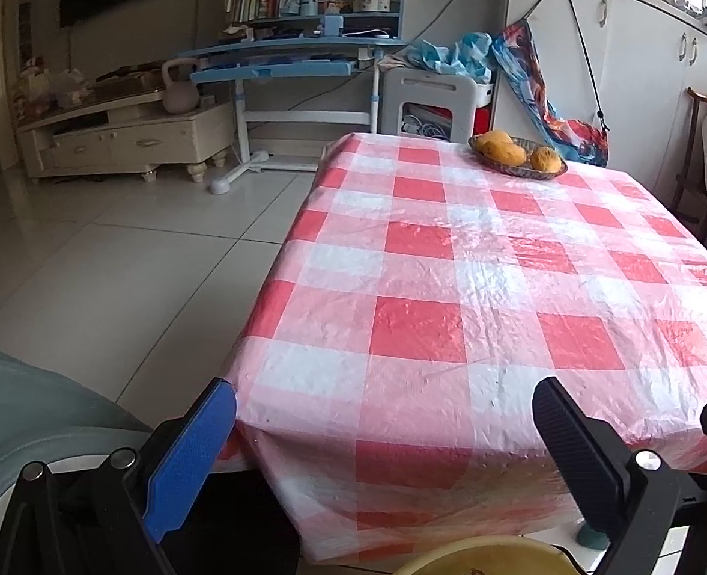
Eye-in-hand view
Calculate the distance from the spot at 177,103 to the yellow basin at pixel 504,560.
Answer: 171.4cm.
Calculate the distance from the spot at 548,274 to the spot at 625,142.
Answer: 137.0cm.
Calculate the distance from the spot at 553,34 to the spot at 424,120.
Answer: 60.9cm.
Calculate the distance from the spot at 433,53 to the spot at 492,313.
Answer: 121.8cm.
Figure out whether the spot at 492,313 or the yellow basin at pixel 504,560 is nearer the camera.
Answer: The spot at 492,313.
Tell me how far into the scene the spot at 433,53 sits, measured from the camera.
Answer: 110.1cm.
